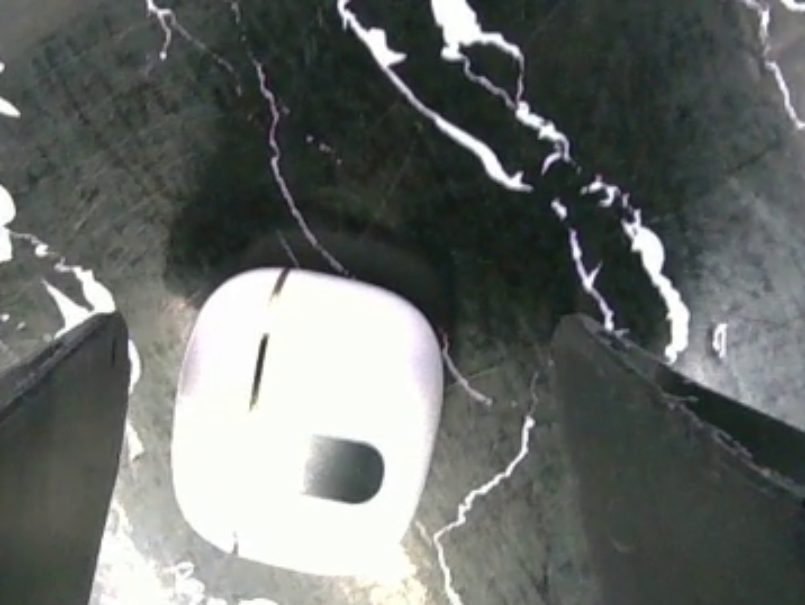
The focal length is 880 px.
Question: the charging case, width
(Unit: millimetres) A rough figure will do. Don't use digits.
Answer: forty-four millimetres

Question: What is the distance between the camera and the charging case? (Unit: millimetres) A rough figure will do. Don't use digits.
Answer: one hundred forty-two millimetres

